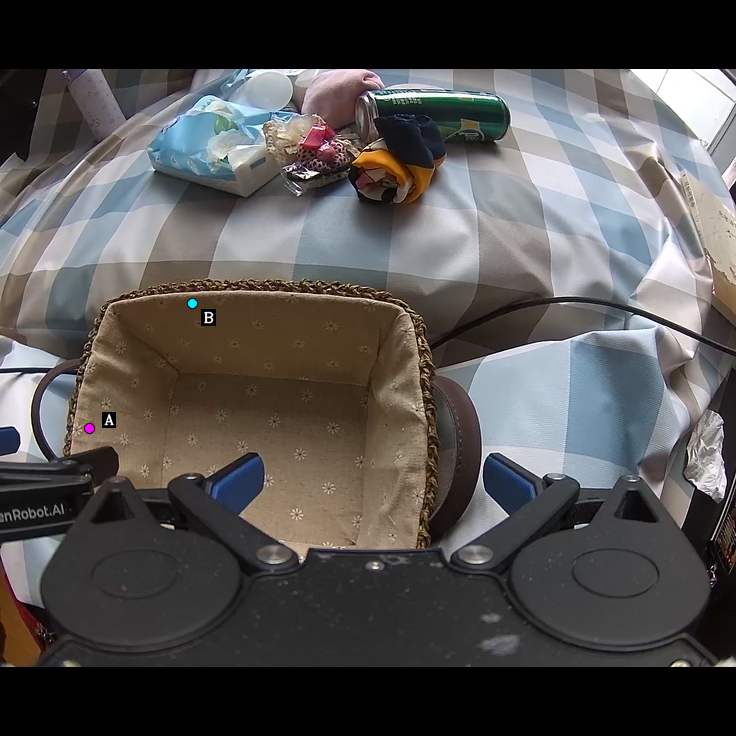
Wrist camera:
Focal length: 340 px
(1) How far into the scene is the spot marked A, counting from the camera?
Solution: It's roughly 175 millimeters from the lens.
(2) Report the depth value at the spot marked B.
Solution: 197 millimeters, roughly.
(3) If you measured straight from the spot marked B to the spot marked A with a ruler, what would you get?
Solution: It's about 117 millimeters.
